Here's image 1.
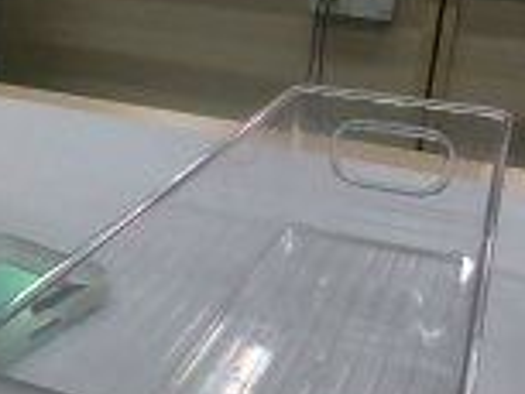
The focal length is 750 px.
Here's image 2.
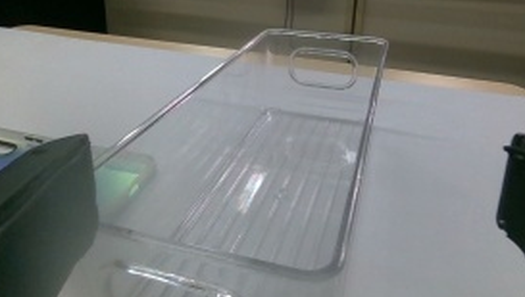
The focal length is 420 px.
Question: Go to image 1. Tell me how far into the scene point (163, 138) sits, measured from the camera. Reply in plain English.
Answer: Its depth is about 50.0 centimeters.

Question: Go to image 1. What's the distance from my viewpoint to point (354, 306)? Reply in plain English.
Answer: Looks like 31.3 centimeters.

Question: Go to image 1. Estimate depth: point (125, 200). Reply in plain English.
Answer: Estimated at 40.4 centimeters.

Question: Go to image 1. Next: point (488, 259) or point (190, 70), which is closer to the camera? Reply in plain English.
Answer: That's point (488, 259).

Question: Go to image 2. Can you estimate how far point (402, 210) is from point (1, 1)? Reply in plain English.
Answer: About 137.9 centimeters apart.

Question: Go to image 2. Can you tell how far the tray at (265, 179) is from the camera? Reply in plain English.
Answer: Around 28.1 centimeters.

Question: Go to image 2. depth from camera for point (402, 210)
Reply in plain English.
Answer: The camera is 25.5 centimeters from point (402, 210).

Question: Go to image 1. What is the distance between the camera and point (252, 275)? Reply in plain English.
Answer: Looks like 33.3 centimeters.

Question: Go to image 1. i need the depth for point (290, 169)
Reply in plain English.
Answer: Its depth is about 36.1 centimeters.

